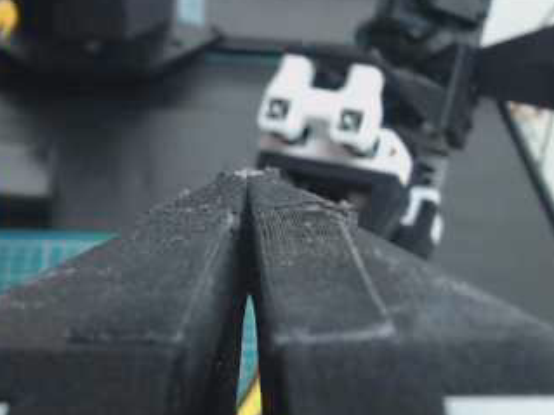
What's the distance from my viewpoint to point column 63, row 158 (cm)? about 68.0 centimetres
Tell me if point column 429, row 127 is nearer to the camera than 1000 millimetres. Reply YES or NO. YES
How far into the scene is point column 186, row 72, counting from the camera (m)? about 0.778 metres
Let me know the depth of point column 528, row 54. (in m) about 0.519 metres
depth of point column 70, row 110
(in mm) about 721 millimetres
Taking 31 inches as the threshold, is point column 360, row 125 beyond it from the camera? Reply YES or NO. NO
